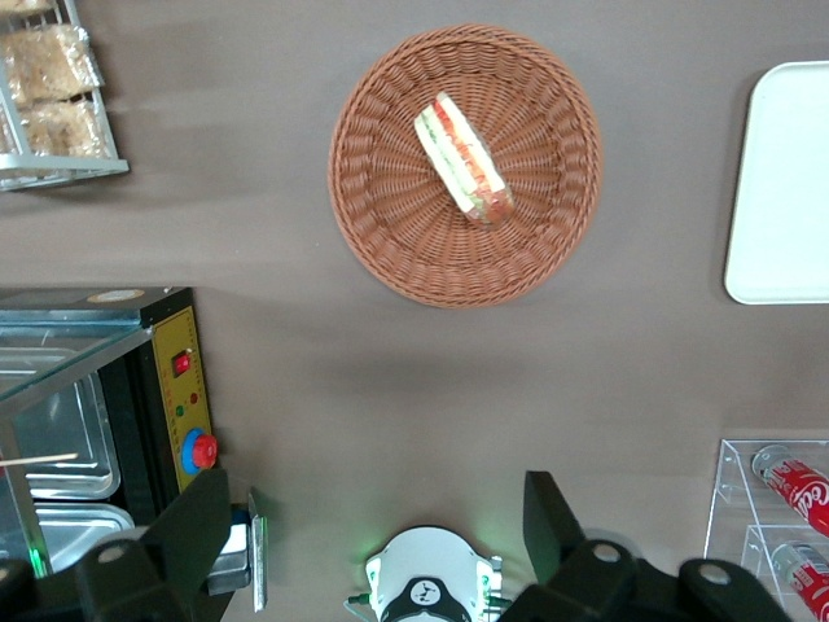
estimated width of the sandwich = 5.1 cm
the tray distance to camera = 56.9 cm
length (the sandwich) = 14.8 cm
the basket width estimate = 28.9 cm
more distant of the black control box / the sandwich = the black control box
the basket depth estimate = 59.7 cm
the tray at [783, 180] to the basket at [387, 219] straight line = 45.4 cm
